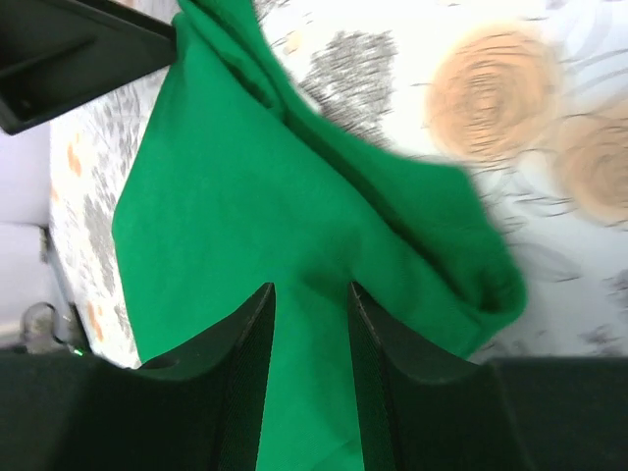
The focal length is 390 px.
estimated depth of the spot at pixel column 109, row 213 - 16.2 inches
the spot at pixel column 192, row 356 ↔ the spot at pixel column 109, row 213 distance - 15.4 inches
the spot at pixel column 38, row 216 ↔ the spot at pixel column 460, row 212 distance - 31.3 inches
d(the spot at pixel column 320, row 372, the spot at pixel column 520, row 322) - 3.5 inches
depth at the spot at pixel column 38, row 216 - 27.4 inches
